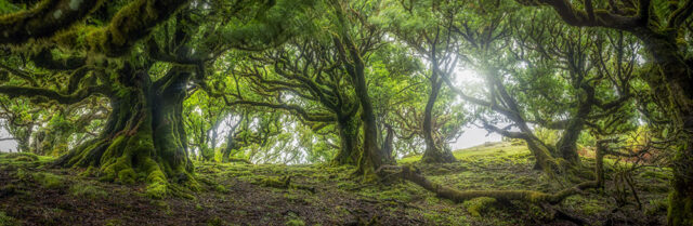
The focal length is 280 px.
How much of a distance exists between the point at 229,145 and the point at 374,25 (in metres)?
16.7

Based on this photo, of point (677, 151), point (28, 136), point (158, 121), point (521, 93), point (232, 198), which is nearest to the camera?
point (677, 151)

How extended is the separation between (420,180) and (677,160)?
21.2ft

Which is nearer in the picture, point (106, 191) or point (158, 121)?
point (106, 191)

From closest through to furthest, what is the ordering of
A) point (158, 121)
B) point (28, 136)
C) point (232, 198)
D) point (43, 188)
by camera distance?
point (43, 188) < point (232, 198) < point (158, 121) < point (28, 136)

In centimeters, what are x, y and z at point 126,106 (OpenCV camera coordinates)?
(-787, -23, 1010)

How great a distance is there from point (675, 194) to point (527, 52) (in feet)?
25.4

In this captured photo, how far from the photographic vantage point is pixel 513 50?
1252 cm

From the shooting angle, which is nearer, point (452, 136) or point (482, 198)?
point (482, 198)

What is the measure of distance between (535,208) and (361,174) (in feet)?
21.9

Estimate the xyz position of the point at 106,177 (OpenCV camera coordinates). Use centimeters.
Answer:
(-603, 163, 711)

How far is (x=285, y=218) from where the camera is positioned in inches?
248

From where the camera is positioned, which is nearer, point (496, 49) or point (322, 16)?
point (322, 16)

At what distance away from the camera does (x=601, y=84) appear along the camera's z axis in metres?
11.8

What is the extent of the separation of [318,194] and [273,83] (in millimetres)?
7123

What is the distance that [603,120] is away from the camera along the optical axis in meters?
13.6

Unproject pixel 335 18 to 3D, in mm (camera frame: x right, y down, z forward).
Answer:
(-316, -2615, 7855)

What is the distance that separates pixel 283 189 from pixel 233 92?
8370 millimetres

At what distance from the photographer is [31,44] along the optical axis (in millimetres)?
3047

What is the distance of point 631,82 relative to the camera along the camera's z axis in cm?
1232

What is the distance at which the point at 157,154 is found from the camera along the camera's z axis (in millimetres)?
8734

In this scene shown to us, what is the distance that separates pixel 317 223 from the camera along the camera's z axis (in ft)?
20.5

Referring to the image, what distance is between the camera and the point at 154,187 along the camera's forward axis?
6.57 meters
